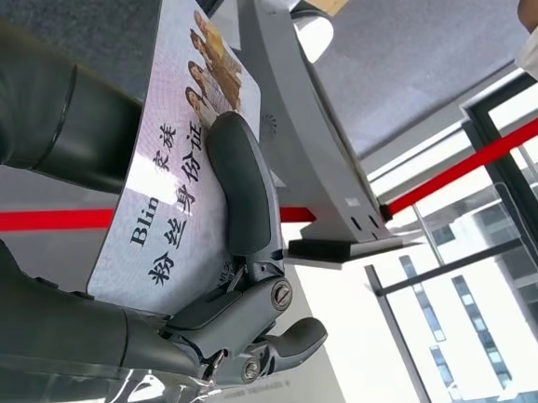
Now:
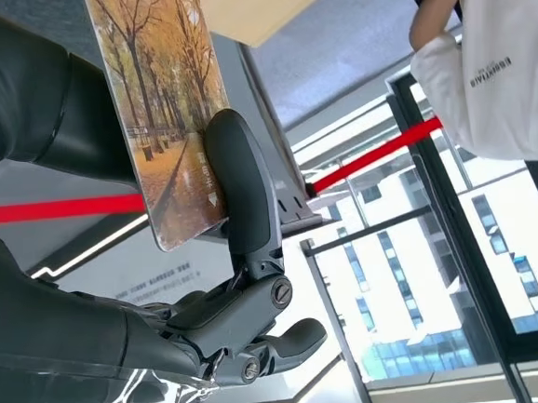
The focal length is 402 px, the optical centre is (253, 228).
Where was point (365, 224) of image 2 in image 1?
[440, 263]
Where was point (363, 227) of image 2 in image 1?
[437, 266]
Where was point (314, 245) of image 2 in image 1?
[384, 283]
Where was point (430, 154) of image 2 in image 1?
[517, 183]
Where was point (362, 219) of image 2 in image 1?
[437, 258]
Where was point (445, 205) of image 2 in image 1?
out of view
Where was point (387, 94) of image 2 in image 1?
[463, 121]
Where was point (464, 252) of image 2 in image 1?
out of view
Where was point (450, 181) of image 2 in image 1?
out of view
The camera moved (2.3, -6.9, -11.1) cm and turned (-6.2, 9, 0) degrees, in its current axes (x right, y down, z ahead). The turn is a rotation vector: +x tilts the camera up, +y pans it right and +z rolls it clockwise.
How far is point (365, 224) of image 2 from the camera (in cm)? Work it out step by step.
In image 1: (440, 263)
Lens distortion: small
Without the rotation = (440, 263) rotated by (6.2, -9, 0) degrees = (367, 219)
Parallax in y = 219 - 224 = -5 px, too small to triangulate
Depth by eye ≈ 393.1 cm
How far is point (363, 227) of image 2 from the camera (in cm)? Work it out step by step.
In image 1: (437, 266)
Lens distortion: small
Without the rotation = (437, 266) rotated by (6.2, -9, 0) degrees = (365, 221)
Parallax in y = 221 - 227 = -6 px, too small to triangulate
Depth by eye ≈ 393.8 cm
